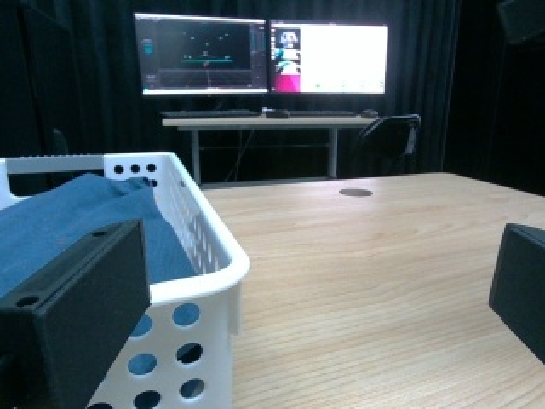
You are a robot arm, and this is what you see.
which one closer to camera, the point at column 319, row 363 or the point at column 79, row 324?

The point at column 79, row 324.

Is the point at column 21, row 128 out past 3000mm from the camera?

Nope.

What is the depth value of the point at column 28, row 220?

264mm.

